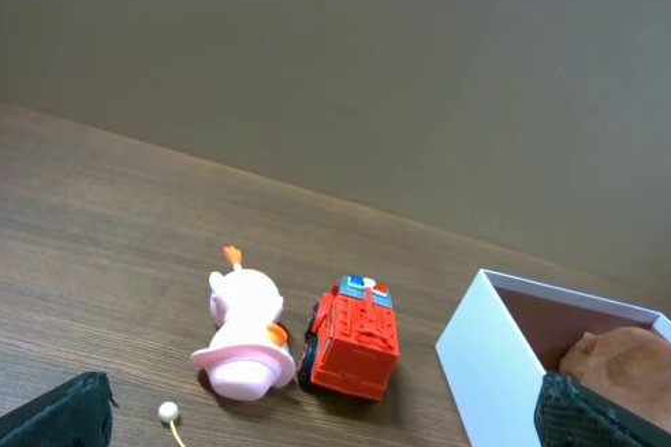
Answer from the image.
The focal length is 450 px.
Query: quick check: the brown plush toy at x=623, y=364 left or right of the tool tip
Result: right
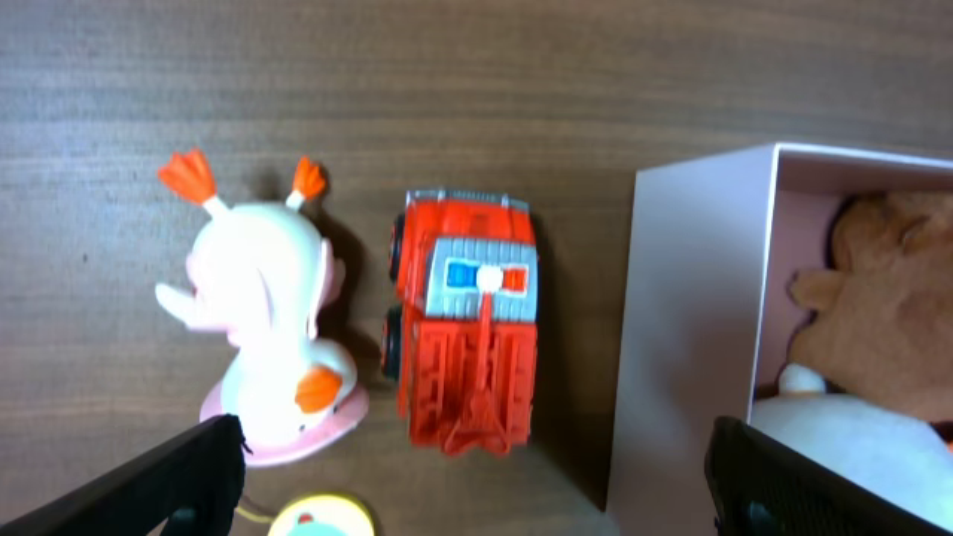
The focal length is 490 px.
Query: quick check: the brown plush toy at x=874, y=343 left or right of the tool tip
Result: right
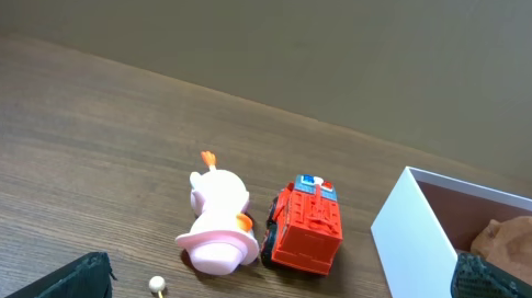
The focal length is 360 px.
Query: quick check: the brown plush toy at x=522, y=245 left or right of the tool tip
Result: right
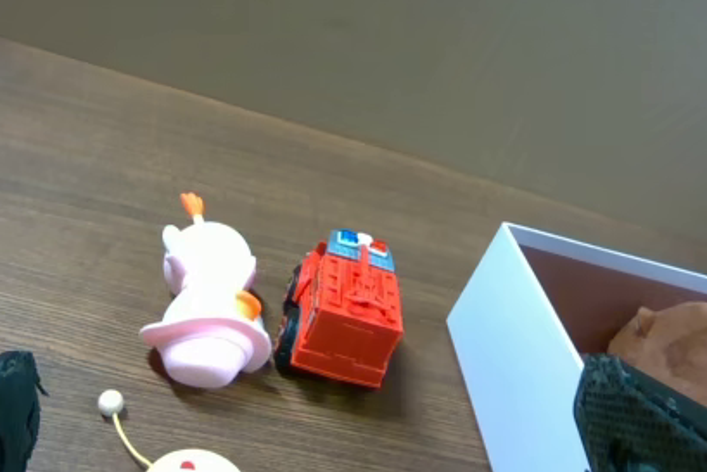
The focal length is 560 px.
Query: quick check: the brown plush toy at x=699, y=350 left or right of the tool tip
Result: right
